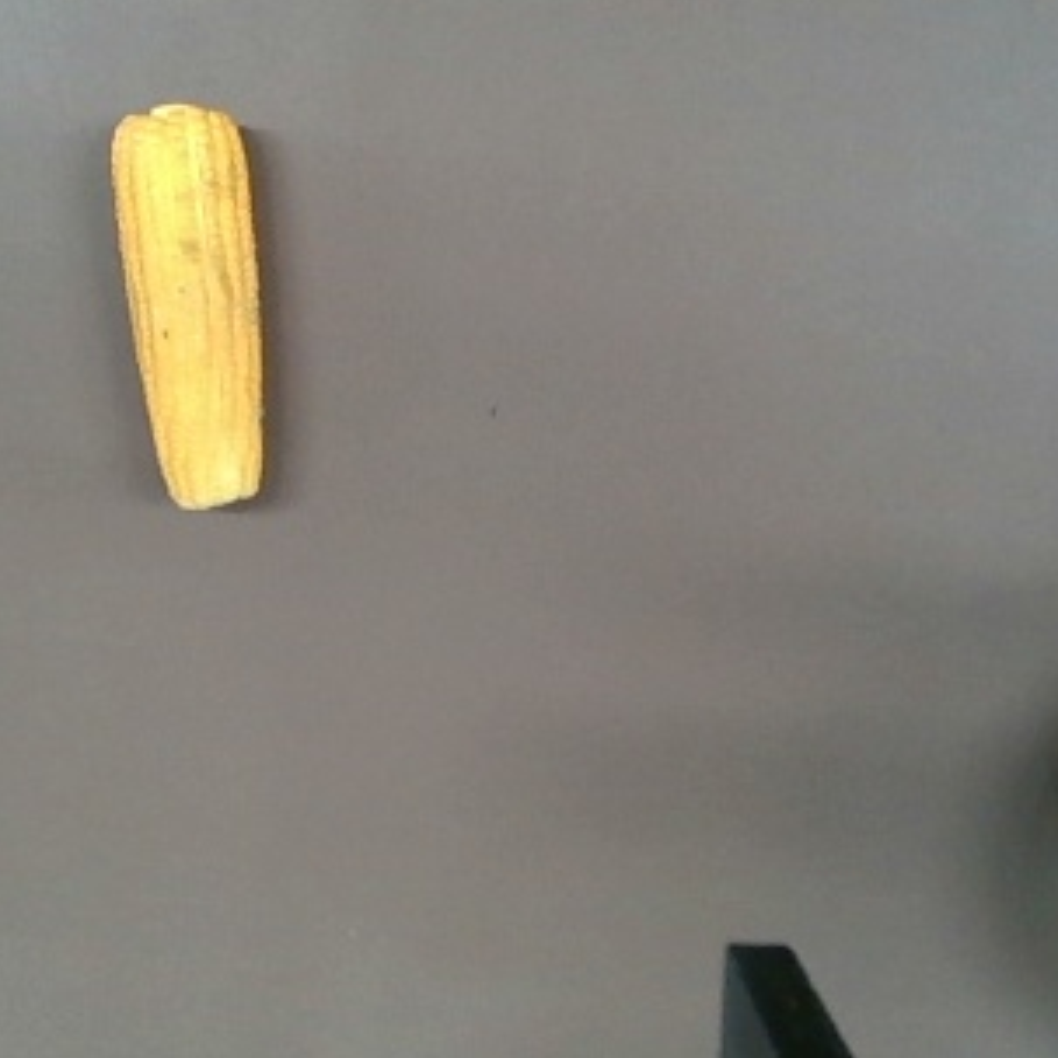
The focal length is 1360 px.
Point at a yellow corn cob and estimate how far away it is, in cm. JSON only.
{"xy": [176, 155], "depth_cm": 50.5}
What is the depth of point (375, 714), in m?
0.60
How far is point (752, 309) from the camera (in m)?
0.56
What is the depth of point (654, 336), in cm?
56.3
